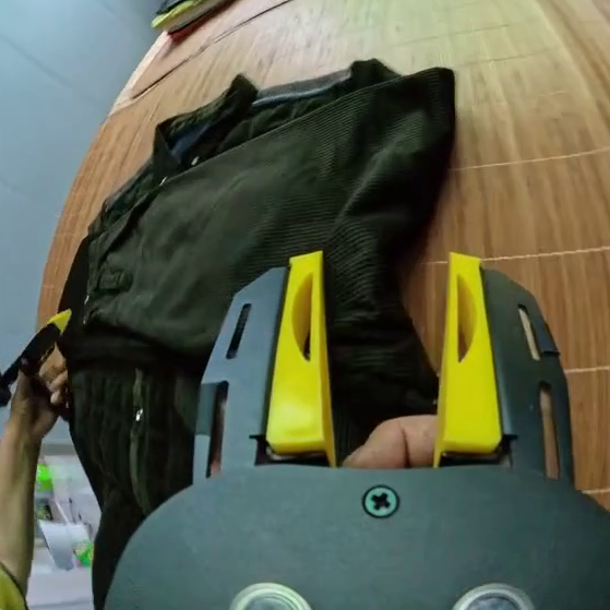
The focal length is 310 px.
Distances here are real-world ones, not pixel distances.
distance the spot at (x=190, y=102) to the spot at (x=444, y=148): 398 mm.
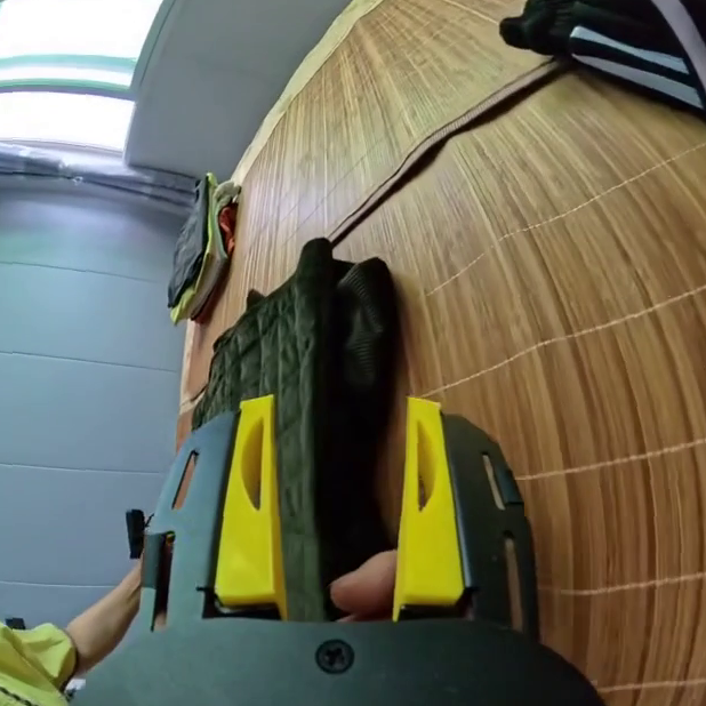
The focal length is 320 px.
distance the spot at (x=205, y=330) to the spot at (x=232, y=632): 693 mm.
